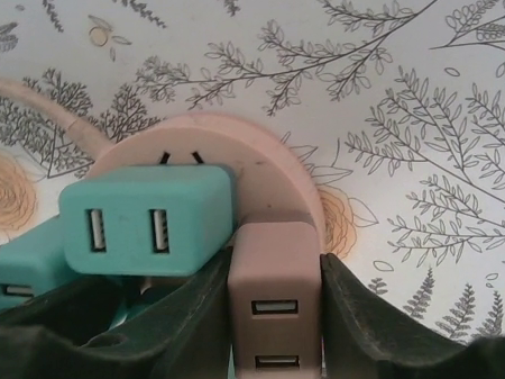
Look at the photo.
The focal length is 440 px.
If the image were flipped vertically, which would be further left, the round pink socket or the light teal plug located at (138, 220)?
Answer: the light teal plug
Answer false or true: the light teal plug is to the right of the round pink socket.
Answer: false
